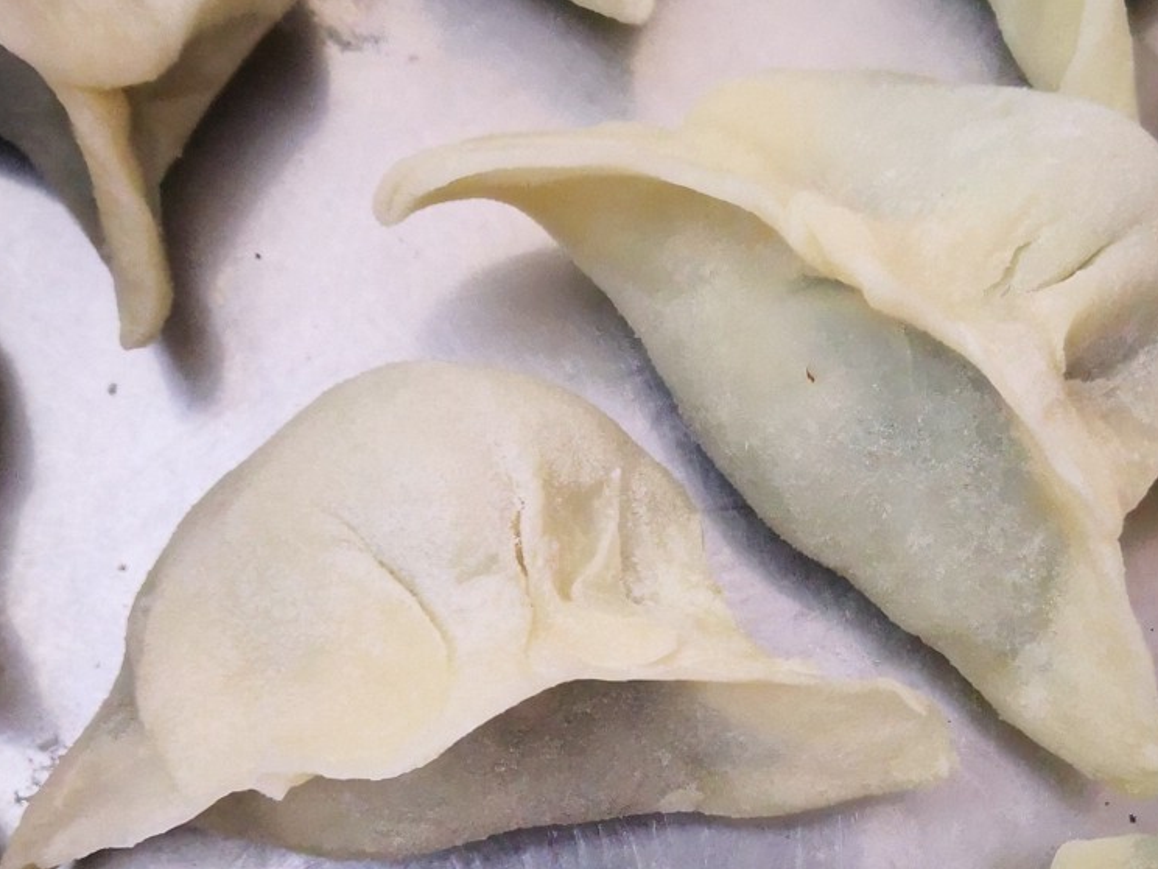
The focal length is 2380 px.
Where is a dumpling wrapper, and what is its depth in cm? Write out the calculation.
Position in the image: (453, 647)
Edge pixels: (129, 656), (926, 703)
Size in the image = √((926 - 129)² + (703 - 656)²) = 798 px
Physical size ≈ 7.2 cm
Depth = focal length × physical size / size in the image = 2380 × 7.2 / 798 = 21.5 cm
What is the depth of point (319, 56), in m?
0.25
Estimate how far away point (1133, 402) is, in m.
0.23
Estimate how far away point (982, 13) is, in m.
0.26
